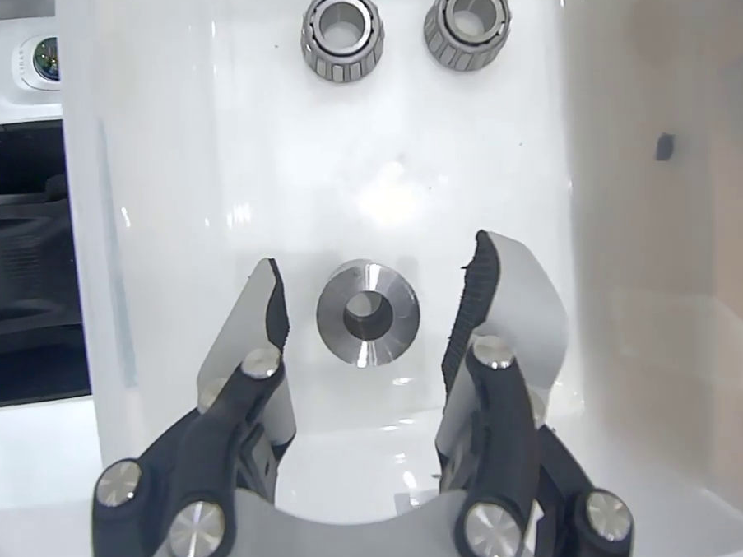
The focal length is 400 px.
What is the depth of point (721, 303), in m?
0.118
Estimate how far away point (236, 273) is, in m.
0.189
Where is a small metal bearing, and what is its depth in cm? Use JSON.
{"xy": [469, 17], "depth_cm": 18.1}
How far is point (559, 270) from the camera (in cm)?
19.1
